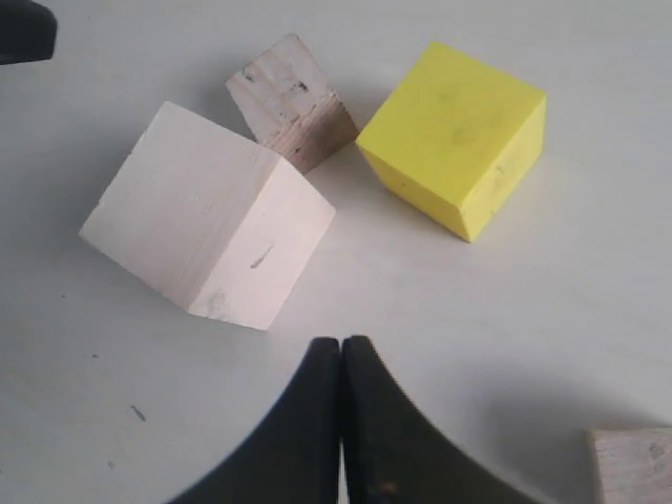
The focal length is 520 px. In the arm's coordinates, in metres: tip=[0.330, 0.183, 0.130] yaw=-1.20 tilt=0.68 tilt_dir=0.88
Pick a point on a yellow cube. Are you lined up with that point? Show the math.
Yellow cube: pixel (454, 139)
Where the gripper would land, going straight down: (441, 363)
Gap right in the image ≈ 0.017 m
Gap up in the image ≈ 0.096 m
Image right, in the arm's axes = (cos(yaw), sin(yaw)) = (cos(-1.20), sin(-1.20)) = (0.362, -0.932)
Image up, in the arm's axes = (-sin(yaw), cos(yaw)) = (0.932, 0.362)
Move = gap right × image right + gap up × image up = 0.017 × (0.362, -0.932) + 0.096 × (0.932, 0.362) = (0.096, 0.019) m
Goal = tip + move = (0.330, 0.183) + (0.096, 0.019) = (0.426, 0.202) m
Distance to move = √(0.096² + 0.019²) = 0.098 m
Lined up (within 0.02 m)? 0.098 ≥ 0.02, so no
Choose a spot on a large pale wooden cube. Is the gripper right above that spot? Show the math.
Large pale wooden cube: pixel (206, 214)
Where the gripper would land, going straight down: (441, 363)
Gap right in the image ≈ -0.093 m
Gap up in the image ≈ 0.065 m
Image right, in the arm's axes = (cos(yaw), sin(yaw)) = (cos(-1.20), sin(-1.20)) = (0.362, -0.932)
Image up, in the arm's axes = (-sin(yaw), cos(yaw)) = (0.932, 0.362)
Move = gap right × image right + gap up × image up = -0.093 × (0.362, -0.932) + 0.065 × (0.932, 0.362) = (0.027, 0.110) m
Goal = tip + move = (0.330, 0.183) + (0.027, 0.110) = (0.357, 0.293) m
Distance to move = √(0.027² + 0.110²) = 0.113 m
Lined up (within 0.02 m)? 0.113 ≥ 0.02, so no
